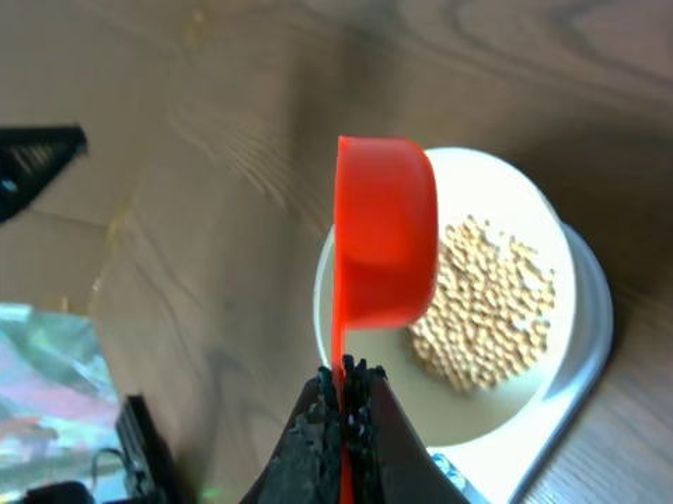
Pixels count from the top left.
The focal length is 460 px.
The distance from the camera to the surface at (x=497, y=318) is 0.283 m.
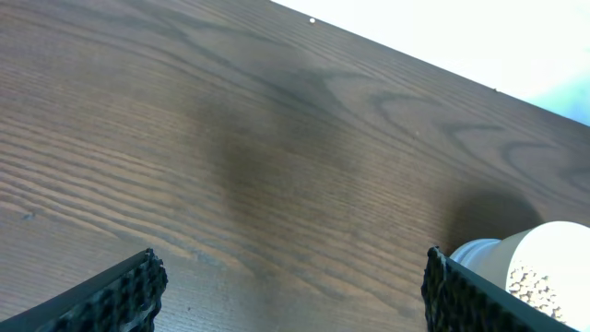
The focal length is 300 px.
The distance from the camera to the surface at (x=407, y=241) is 0.346 m.
